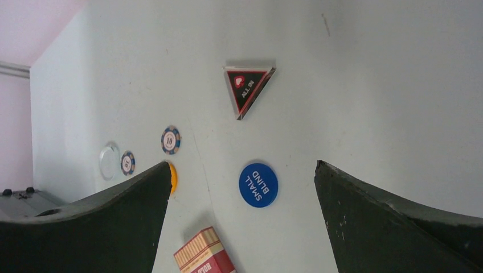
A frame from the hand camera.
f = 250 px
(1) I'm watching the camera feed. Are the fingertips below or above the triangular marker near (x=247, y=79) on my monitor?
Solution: Below
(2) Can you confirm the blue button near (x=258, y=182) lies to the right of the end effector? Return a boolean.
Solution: True
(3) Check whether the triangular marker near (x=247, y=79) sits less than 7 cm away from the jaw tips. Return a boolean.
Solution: False
